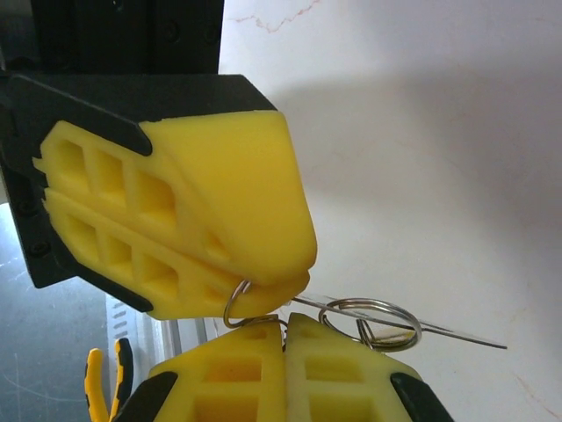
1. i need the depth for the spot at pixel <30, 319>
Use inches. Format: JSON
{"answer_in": 16.3}
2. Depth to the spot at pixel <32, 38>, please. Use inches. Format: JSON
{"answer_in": 3.5}
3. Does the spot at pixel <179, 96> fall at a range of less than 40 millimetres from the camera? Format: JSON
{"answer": false}
